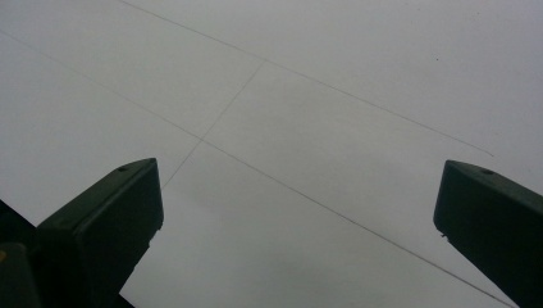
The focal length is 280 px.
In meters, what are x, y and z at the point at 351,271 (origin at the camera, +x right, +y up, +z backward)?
(0.048, -0.071, -0.167)

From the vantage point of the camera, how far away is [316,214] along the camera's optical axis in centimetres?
18.3

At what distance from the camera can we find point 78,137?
0.22 metres

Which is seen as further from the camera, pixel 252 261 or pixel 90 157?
pixel 90 157

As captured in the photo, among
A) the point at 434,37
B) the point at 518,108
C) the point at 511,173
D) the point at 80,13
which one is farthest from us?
the point at 80,13

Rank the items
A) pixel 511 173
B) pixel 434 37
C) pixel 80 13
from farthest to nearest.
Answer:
1. pixel 80 13
2. pixel 434 37
3. pixel 511 173

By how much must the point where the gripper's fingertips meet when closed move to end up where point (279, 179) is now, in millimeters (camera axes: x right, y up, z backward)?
(-3, -11, -82)

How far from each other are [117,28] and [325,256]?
0.920ft

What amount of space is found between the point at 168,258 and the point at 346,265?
110mm

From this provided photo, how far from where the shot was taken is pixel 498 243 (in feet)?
0.23

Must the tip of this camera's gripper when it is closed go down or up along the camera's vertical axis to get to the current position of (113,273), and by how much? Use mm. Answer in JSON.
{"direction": "down", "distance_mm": 22}

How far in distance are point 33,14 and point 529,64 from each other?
0.47 metres

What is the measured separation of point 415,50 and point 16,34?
38.1cm

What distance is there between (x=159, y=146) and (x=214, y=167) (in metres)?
0.05

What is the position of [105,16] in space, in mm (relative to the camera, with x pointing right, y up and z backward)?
(-169, 140, -282)

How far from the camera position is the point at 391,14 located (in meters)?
0.27

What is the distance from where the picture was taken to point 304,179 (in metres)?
0.19

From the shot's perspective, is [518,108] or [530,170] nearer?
[530,170]

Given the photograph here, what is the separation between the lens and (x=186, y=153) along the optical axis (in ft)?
0.68

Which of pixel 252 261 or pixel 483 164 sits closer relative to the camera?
pixel 252 261

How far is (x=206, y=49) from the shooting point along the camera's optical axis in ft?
0.83

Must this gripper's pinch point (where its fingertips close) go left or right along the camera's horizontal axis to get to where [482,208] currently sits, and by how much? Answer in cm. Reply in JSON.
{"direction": "right", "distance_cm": 4.9}

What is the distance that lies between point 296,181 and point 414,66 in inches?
5.79

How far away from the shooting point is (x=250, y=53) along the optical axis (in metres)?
0.25

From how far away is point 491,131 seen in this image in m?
0.20

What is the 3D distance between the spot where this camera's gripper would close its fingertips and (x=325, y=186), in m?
0.09

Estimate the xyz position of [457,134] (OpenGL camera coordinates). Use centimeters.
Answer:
(13.9, 1.5, -20.6)
